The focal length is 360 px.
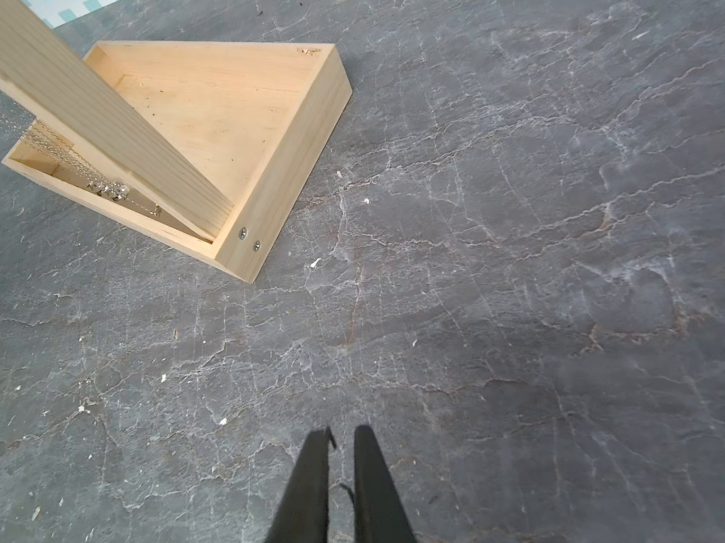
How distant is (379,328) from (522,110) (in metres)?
0.147

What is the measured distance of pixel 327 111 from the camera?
0.786 ft

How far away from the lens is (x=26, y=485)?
0.700ft

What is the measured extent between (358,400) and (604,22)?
25.4 cm

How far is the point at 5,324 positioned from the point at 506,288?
0.384m

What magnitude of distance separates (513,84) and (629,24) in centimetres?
7.0

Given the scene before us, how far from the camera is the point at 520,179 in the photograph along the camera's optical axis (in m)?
0.198

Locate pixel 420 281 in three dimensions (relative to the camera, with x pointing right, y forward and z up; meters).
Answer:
(0.030, 0.192, -0.005)

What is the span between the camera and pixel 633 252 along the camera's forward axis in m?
0.168

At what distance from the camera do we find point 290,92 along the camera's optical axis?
0.280 m

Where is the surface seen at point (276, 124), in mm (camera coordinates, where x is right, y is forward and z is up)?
(-68, 271, 108)

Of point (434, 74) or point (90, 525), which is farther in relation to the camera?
point (434, 74)

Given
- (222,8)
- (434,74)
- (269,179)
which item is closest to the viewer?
(269,179)

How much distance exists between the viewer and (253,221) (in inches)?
8.11

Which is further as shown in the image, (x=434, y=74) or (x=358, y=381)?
(x=434, y=74)

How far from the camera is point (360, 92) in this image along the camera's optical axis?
0.851ft

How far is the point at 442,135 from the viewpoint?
223 mm

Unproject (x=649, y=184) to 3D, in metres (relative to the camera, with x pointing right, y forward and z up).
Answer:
(0.136, 0.178, 0.039)

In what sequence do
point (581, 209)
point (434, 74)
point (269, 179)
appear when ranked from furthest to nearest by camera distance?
point (434, 74) > point (269, 179) > point (581, 209)

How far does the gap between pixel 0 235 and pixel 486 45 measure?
47.3cm

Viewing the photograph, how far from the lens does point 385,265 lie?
0.659 feet

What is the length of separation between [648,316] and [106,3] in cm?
76.0

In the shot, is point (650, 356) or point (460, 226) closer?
point (650, 356)
